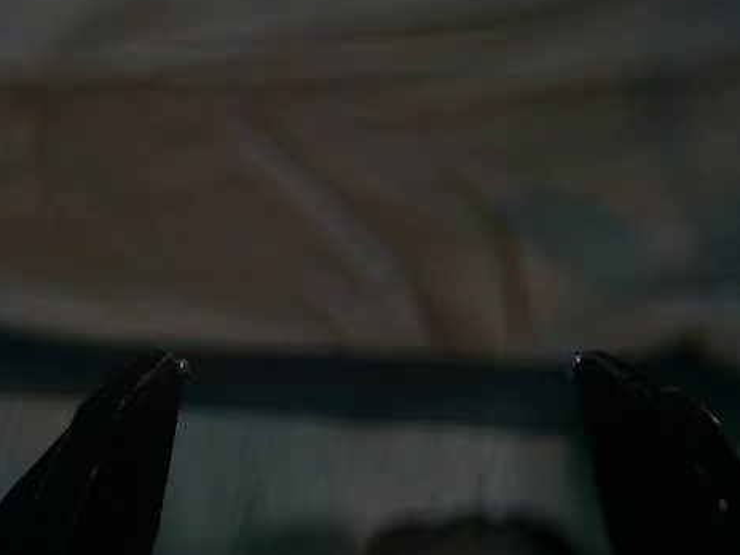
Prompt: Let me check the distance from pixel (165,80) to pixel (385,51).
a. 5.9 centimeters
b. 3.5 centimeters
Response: a.

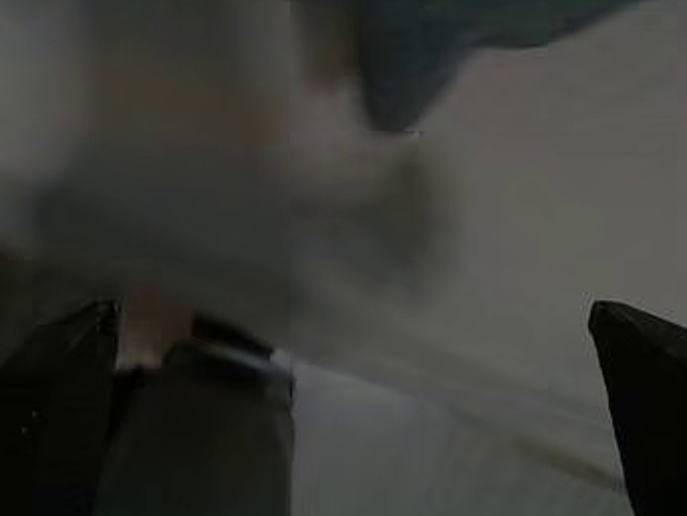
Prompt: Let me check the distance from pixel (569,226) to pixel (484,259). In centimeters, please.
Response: 2.1 centimeters.

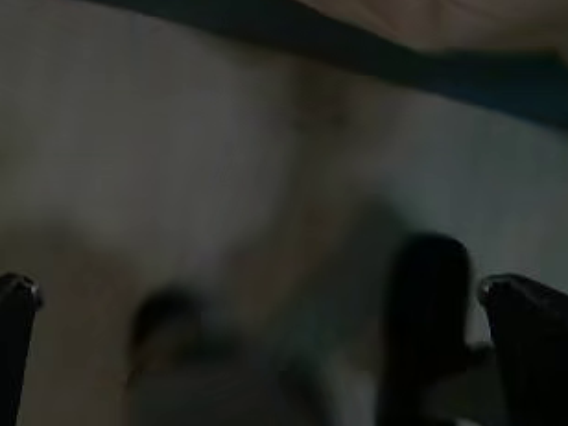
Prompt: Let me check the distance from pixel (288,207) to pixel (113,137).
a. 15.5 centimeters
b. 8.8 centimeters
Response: a.

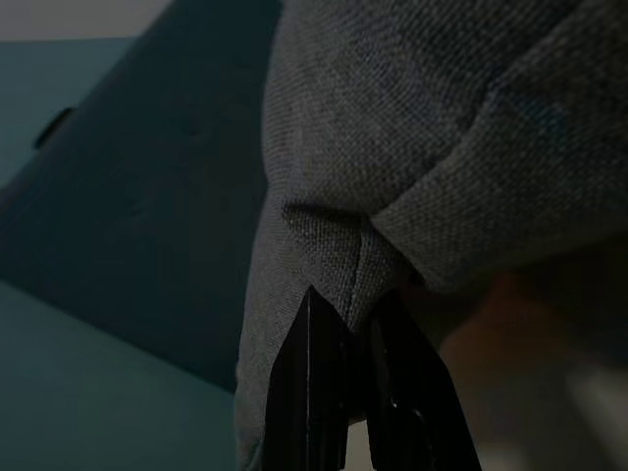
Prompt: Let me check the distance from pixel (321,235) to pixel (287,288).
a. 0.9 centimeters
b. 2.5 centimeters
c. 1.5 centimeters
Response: b.

